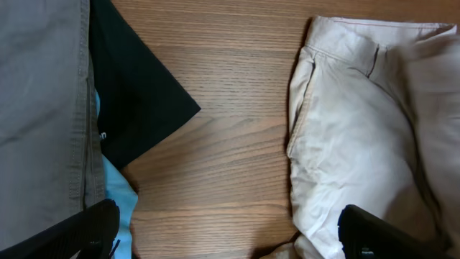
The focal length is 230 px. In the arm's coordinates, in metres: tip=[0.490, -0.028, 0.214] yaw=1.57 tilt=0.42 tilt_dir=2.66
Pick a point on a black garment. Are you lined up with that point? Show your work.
Black garment: at (149, 106)
Going straight down, the gripper lands at: (196, 140)
Error right in the image ≈ -0.059 m
Error up in the image ≈ 0.044 m
Image right, in the arm's axes = (cos(yaw), sin(yaw)) = (cos(1.57), sin(1.57)) = (0.001, 1.000)
Image up, in the arm's axes = (-sin(yaw), cos(yaw)) = (-1.000, 0.001)
Move = error right * image right + error up * image up = -0.059 * (0.001, 1.000) + 0.044 * (-1.000, 0.001) = (-0.044, -0.059) m
Target = tip + move = (0.490, -0.028) + (-0.044, -0.059) = (0.446, -0.087) m
Distance to move = sqrt((-0.044)^2 + (-0.059)^2) = 0.074 m
Lined up (within 0.02 m)? 0.074 >= 0.02, so no
